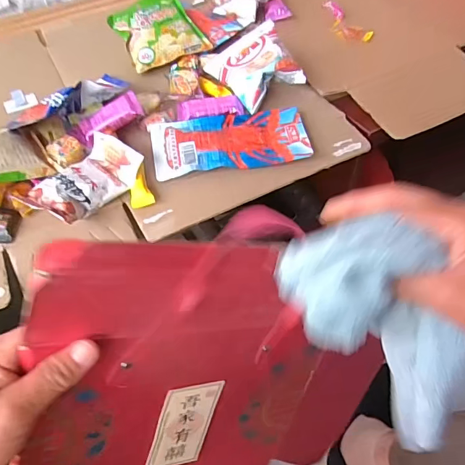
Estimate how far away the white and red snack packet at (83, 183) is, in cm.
50.5
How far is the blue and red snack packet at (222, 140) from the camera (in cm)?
56.0
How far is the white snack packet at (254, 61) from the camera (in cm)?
61.1
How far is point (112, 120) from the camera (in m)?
0.551
